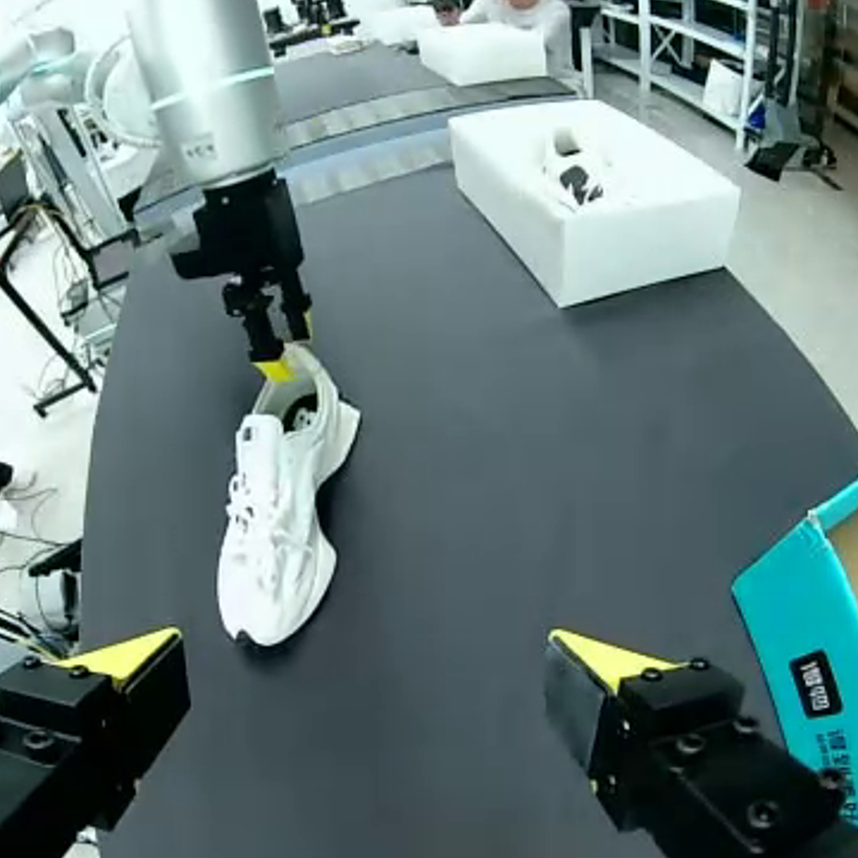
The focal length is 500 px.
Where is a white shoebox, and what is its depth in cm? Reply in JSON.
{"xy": [661, 218], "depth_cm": 48.8}
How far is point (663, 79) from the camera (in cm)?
252.1
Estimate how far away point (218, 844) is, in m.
0.348
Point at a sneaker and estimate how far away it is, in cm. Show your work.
Location: (296, 437)
Edge pixels: (262, 645), (310, 353)
Size in pixels = √((310 − 262)² + (645 − 353)²) = 296 px
True size ≈ 28.0 cm
Distance from the camera = focal length × true size ÷ size in pixels = 500 × 28.0 ÷ 296 = 47.3 cm
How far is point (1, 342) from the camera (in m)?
2.625
